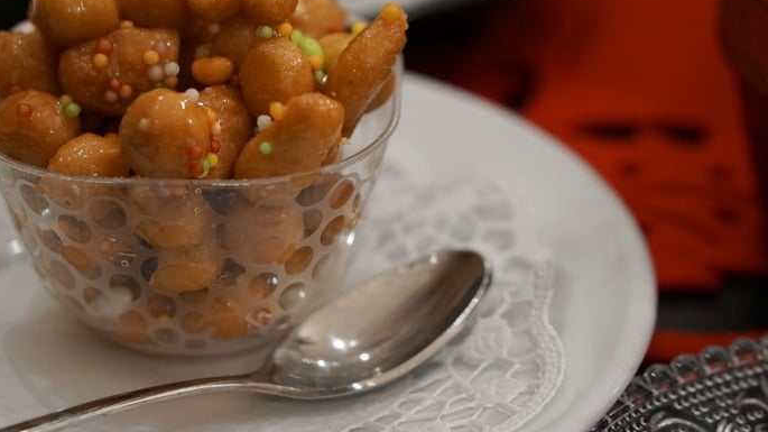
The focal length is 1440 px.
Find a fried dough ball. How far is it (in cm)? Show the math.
Position in the image: (367, 64)
Edges: (342, 130), (398, 6)
Span in pixels = √((398 - 342)² + (130 - 6)²) = 136 px
Real span ≈ 2.3 cm
Distance = focal length · real span / span in pixels = 1440 · 2.3 / 136 = 24.4 cm
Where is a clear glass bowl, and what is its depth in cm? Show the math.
Position in the image: (191, 244)
Edges: (26, 247), (352, 237)
Span in pixels = √((352 - 26)² + (247 - 237)²) = 326 px
Real span ≈ 5.7 cm
Distance = focal length · real span / span in pixels = 1440 · 5.7 / 326 = 25.2 cm
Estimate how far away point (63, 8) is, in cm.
24.9
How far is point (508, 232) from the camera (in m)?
0.300
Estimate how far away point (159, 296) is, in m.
0.252
